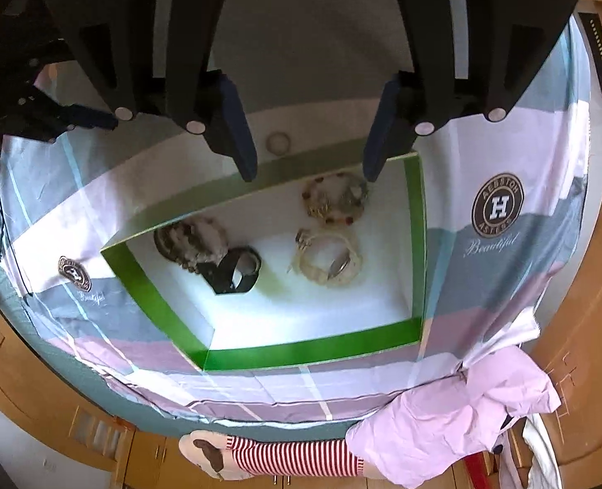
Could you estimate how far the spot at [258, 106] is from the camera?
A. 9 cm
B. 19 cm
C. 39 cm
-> B. 19 cm
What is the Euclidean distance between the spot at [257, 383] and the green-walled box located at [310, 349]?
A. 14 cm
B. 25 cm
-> B. 25 cm
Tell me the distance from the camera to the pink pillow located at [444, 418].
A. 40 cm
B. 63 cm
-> A. 40 cm
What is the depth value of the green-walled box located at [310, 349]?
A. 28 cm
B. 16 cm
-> A. 28 cm
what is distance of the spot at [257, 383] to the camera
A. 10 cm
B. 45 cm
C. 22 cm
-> B. 45 cm
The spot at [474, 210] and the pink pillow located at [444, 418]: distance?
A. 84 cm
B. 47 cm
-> B. 47 cm
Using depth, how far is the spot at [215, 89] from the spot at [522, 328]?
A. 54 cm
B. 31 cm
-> A. 54 cm
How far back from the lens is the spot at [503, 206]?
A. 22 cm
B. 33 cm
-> A. 22 cm
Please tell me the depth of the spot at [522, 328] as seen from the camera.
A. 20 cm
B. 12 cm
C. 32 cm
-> C. 32 cm
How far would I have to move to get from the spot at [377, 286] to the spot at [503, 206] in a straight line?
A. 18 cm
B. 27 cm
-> A. 18 cm
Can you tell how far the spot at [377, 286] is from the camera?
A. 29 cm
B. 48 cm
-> A. 29 cm
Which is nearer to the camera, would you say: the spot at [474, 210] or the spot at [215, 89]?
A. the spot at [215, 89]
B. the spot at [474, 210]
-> A. the spot at [215, 89]
